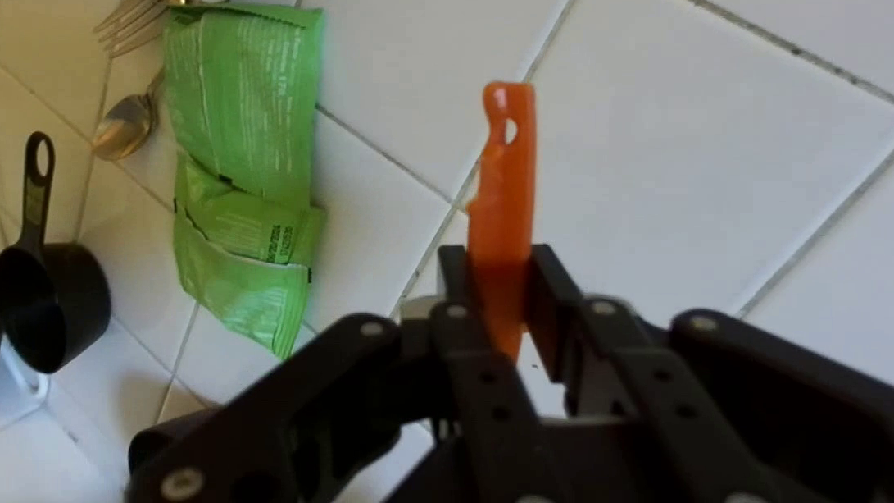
(1) The spatula at pixel column 505, row 208 stays where it is. Does the larger green packet at pixel column 243, row 92 need to move up or down in the image to get there?
Solution: down
(2) If the robot picked up the spatula at pixel column 505, row 208, would it need to carry it left or right to reach the larger green packet at pixel column 243, row 92?
Solution: left
(3) The spoon at pixel column 124, row 128 won't move. To reach it, does the spatula at pixel column 505, row 208 go up or down in the image?
Solution: up
(4) Horizontally, relative to the spoon at pixel column 124, row 128, is the spatula at pixel column 505, row 208 left or right in the picture?
Solution: right
(5) When the spatula at pixel column 505, row 208 is moved over to the larger green packet at pixel column 243, row 92, does it end up farther from the camera or closer to it?
Solution: farther
